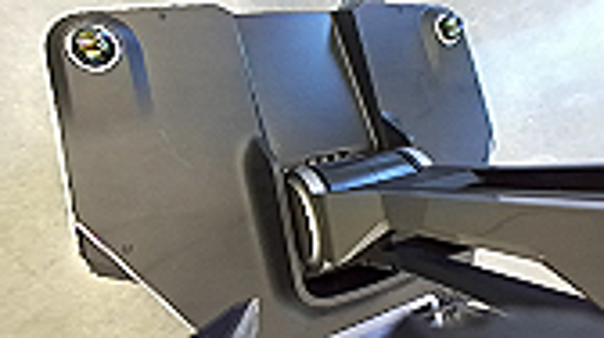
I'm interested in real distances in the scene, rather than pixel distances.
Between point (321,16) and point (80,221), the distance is 46.0 cm.
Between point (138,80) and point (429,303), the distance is 50.7 cm.
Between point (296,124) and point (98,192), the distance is 26.5 cm.
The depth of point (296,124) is 48.3 cm.
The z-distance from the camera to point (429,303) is 49.3 cm.
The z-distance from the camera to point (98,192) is 36.1 cm.
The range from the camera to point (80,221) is 35.4 cm.
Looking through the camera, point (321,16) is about 54.9 cm away.
